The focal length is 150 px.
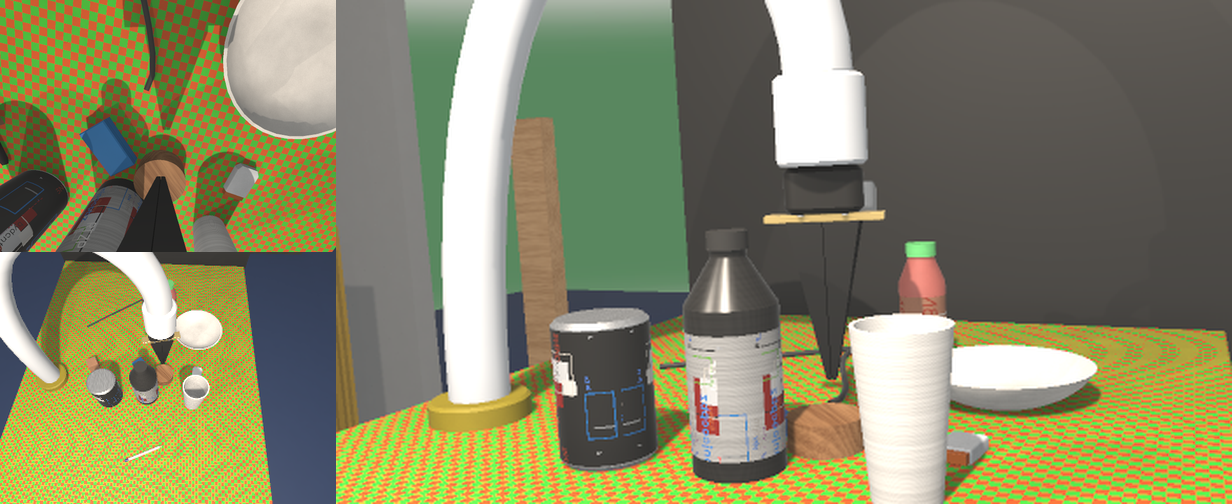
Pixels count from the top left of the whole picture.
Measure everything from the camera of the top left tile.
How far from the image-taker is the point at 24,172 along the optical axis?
18.8 centimetres

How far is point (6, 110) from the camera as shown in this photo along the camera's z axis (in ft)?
0.576

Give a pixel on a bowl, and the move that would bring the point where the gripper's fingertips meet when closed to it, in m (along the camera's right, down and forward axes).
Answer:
(283, 66), offset (0.126, -0.113, 0.011)

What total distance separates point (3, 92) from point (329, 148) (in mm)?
391

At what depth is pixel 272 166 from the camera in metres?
0.190

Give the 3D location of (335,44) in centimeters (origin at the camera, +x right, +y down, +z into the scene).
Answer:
(16.6, -8.1, 14.7)

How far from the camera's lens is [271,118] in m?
0.156

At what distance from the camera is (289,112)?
0.160m

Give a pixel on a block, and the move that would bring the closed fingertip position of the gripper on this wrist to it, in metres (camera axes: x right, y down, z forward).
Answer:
(109,146), offset (-0.058, -0.029, 0.023)

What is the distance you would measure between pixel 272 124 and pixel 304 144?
6.9cm

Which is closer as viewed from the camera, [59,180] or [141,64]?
[141,64]

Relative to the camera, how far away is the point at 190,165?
0.628 ft

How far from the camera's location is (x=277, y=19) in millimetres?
142

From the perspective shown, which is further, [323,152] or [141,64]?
[323,152]

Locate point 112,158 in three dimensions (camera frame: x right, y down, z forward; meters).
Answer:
(-0.063, 0.037, 0.169)

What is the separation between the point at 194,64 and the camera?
15.8 cm

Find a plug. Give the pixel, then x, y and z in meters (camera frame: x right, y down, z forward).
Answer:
[239,181], at (0.089, 0.069, 0.184)

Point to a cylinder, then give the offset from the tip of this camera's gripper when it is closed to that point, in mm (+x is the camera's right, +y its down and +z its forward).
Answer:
(160, 167), offset (-2, -5, 22)

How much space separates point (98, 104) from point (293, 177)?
26.1 cm

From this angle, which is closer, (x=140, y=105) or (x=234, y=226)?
(x=140, y=105)

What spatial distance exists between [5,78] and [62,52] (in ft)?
0.245
